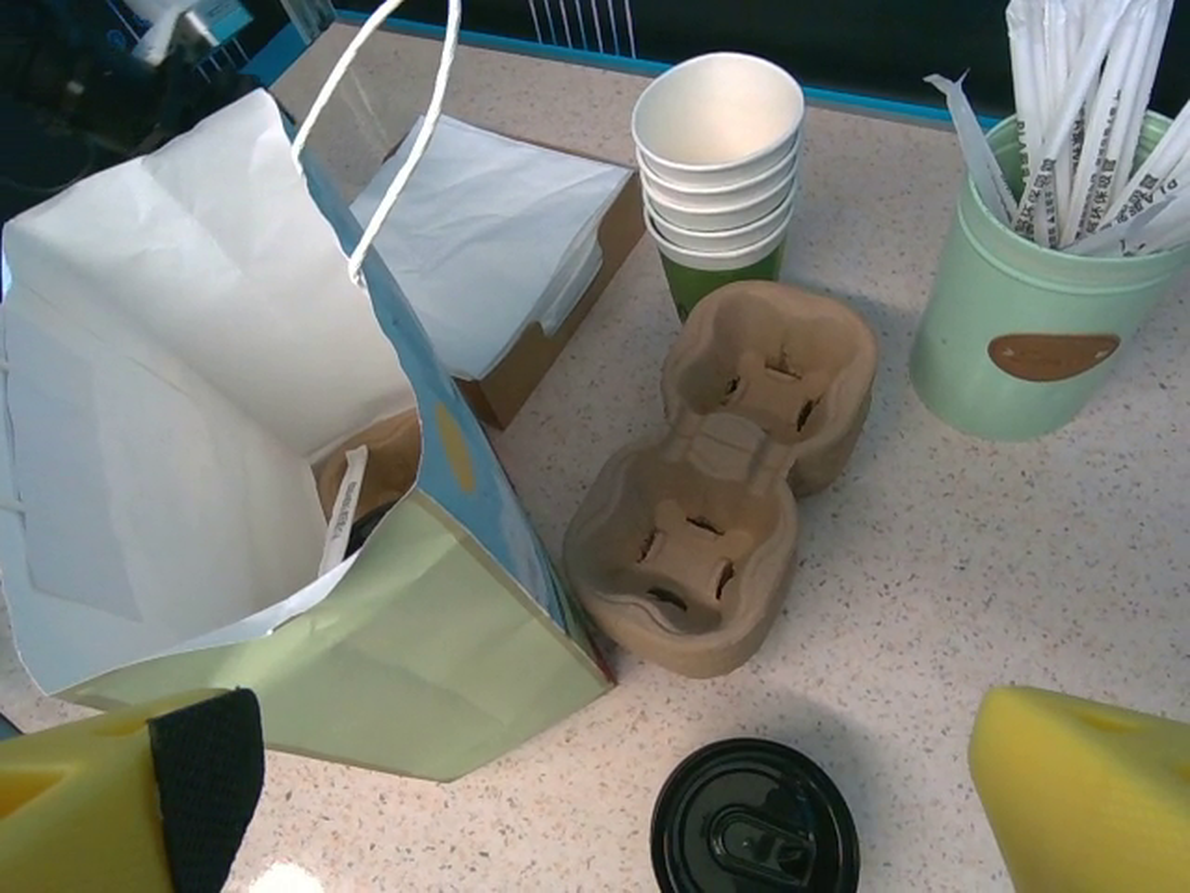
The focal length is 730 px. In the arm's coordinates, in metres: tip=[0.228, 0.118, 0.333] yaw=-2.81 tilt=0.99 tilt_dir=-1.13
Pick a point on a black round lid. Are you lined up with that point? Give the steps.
Black round lid: pixel (750, 819)
Going straight down, the gripper lands at: (713, 832)
Error right in the picture ≈ 0.017 m
Error up in the picture ≈ 0.005 m
Picture right, in the arm's axes = (cos(yaw), sin(yaw)) = (cos(-2.81), sin(-2.81)) = (-0.946, -0.326)
Picture up, in the arm's axes = (-sin(yaw), cos(yaw)) = (0.326, -0.946)
Move = error right × picture right + error up × picture up = 0.017 × (-0.946, -0.326) + 0.005 × (0.326, -0.946) = (-0.014, -0.010) m
Target = tip + move = (0.228, 0.118) + (-0.014, -0.010) = (0.214, 0.108) m
Length of the move = √((-0.014)² + (-0.010)²) = 0.017 m
Lined up (within 0.02 m)? 0.017 < 0.02, so yes
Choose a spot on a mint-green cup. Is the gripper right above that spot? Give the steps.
Mint-green cup: pixel (1027, 324)
Going straight down, the gripper lands at: (713, 832)
Error right in the picture ≈ 0.175 m
Error up in the picture ≈ 0.216 m
Picture right, in the arm's axes = (cos(yaw), sin(yaw)) = (cos(-2.81), sin(-2.81)) = (-0.946, -0.326)
Picture up, in the arm's axes = (-sin(yaw), cos(yaw)) = (0.326, -0.946)
Move = error right × picture right + error up × picture up = 0.175 × (-0.946, -0.326) + 0.216 × (0.326, -0.946) = (-0.095, -0.261) m
Target = tip + move = (0.228, 0.118) + (-0.095, -0.261) = (0.133, -0.143) m
Length of the move = √((-0.095)² + (-0.261)²) = 0.278 m
Lined up (within 0.02 m)? 0.278 ≥ 0.02, so no
